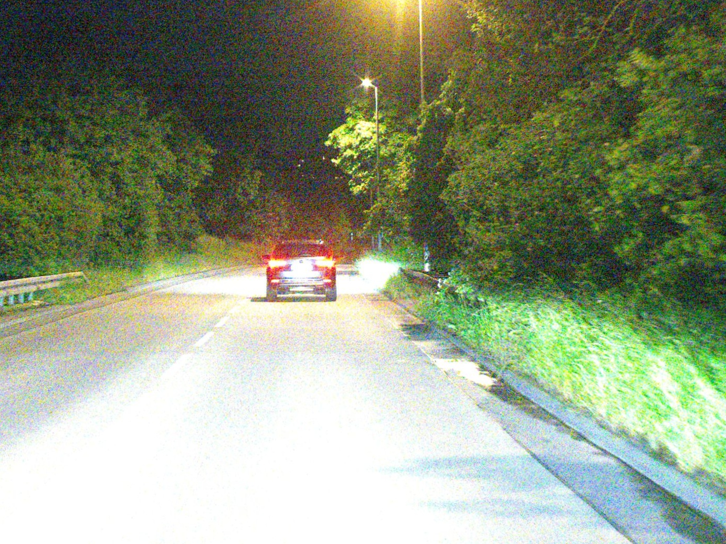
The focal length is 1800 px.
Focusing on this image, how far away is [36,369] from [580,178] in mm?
7042

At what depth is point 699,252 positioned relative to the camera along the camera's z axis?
13.3 meters

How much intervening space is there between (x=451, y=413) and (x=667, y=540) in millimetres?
7108

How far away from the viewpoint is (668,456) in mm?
11618

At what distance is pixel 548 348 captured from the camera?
17.9 meters

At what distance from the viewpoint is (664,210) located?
1471 cm

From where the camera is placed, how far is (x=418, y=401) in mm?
17807

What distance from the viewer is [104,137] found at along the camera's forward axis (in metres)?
57.5

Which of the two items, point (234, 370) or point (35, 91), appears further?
point (35, 91)

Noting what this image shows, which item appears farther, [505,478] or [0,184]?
[0,184]

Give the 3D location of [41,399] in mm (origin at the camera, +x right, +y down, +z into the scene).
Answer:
(-3193, 1260, 17808)

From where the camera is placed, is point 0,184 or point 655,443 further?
point 0,184

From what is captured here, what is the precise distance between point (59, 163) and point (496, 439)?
3642 centimetres

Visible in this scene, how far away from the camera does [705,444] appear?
10866 mm

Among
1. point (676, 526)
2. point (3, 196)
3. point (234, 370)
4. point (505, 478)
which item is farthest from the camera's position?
point (3, 196)

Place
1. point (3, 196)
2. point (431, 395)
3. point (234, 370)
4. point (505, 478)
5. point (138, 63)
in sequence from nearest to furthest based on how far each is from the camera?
point (505, 478), point (431, 395), point (234, 370), point (3, 196), point (138, 63)

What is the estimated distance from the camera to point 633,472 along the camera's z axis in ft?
39.7

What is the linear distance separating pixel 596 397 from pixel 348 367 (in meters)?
8.03

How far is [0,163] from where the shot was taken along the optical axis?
49.7 metres

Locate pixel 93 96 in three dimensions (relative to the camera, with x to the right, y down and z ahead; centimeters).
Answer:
(-891, -578, 5933)

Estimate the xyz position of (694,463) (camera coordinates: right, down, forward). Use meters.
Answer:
(2.01, 1.16, 10.98)

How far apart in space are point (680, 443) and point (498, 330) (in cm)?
1033

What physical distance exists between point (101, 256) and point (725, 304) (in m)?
38.0
